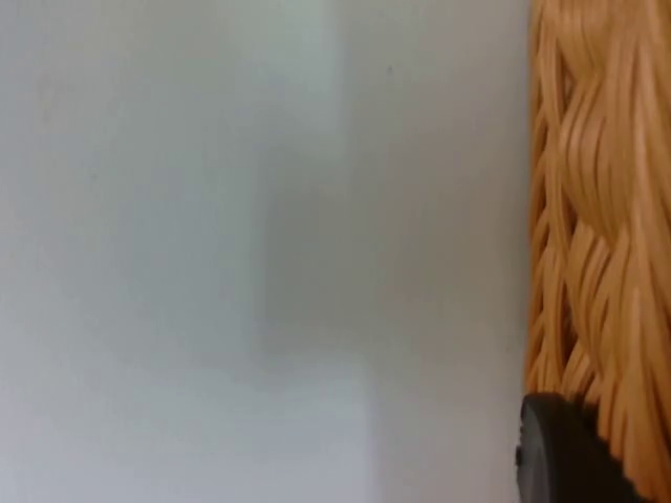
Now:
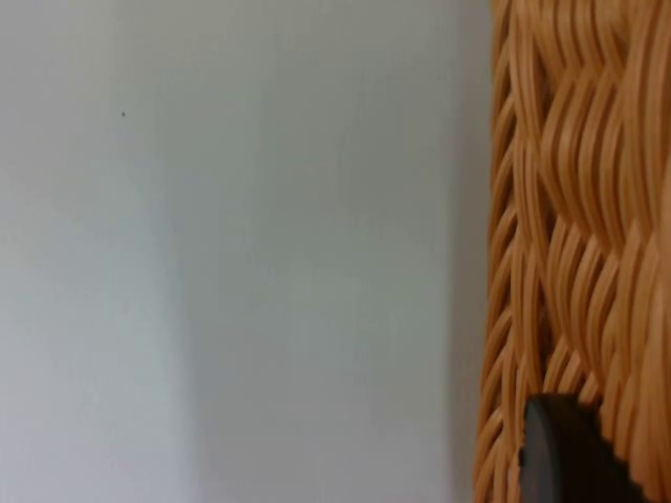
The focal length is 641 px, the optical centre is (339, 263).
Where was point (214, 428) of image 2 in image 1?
out of view
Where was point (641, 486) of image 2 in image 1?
on the gripper
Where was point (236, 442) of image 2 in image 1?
out of view
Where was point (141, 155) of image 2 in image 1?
out of view
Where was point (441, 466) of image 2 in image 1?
out of view
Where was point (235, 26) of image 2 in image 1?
out of view
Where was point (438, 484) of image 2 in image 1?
out of view
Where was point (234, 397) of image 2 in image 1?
out of view
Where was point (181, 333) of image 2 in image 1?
out of view
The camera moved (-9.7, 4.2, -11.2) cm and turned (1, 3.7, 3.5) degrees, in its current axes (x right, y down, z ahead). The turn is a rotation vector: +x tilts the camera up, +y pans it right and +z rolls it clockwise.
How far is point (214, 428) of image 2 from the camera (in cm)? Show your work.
Match in image 1: out of view, so can't triangulate
Depth ≈ 22.9 cm
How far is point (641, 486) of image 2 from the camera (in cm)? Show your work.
Match in image 1: it moves with the camera, so can't triangulate
Depth ≈ 11.0 cm
